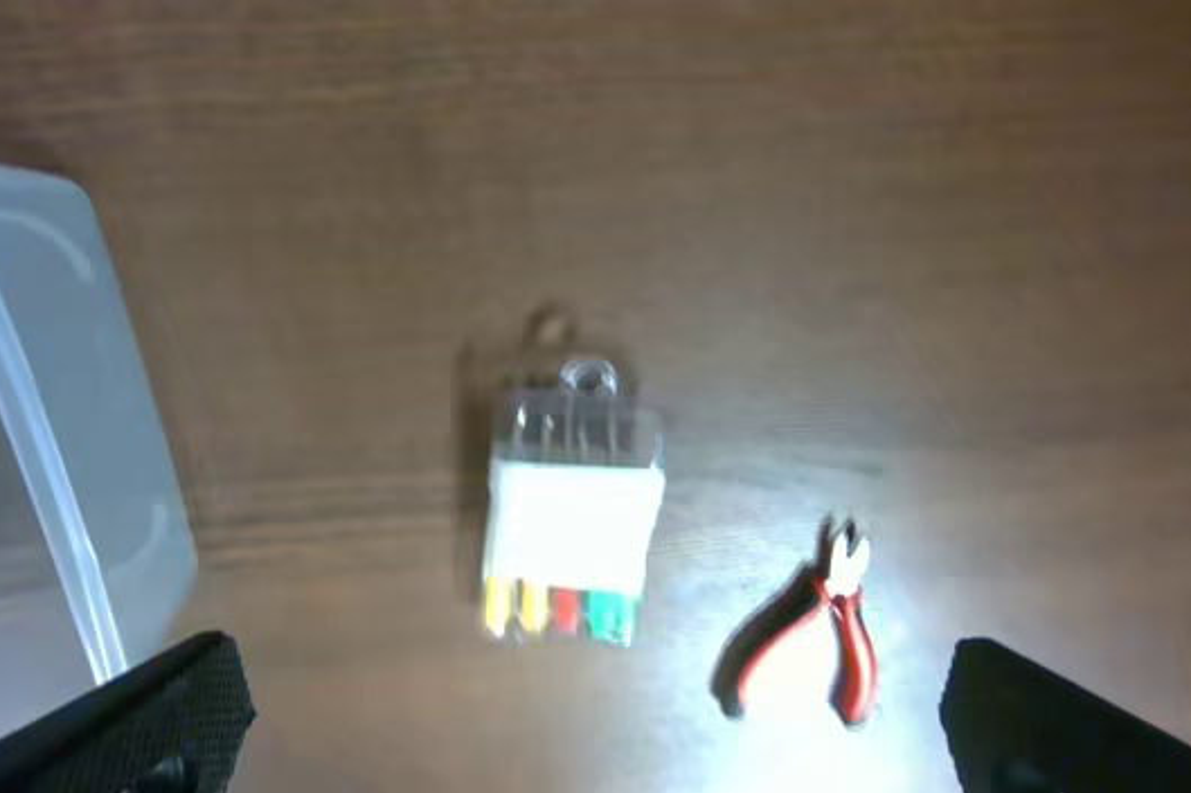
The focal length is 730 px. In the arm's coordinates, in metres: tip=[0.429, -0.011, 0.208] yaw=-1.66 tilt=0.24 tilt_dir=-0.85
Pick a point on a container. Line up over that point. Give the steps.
Container: pixel (46, 458)
Spot straight below the gripper: (501, 358)
Gap right in the image ≈ -0.123 m
Gap up in the image ≈ -0.003 m
Image right, in the arm's axes = (cos(yaw), sin(yaw)) = (cos(-1.66), sin(-1.66)) = (-0.089, -0.996)
Image up, in the arm's axes = (-sin(yaw), cos(yaw)) = (0.996, -0.089)
Move = gap right * image right + gap up * image up = -0.123 * (-0.089, -0.996) + (-0.003) * (0.996, -0.089) = (0.008, 0.123) m
Target = tip + move = (0.429, -0.011) + (0.008, 0.123) = (0.437, 0.112) m
Length of the move = sqrt(0.008^2 + 0.123^2) = 0.123 m
Lined up to begin with (within 0.02 m)? 0.123 >= 0.02, so no
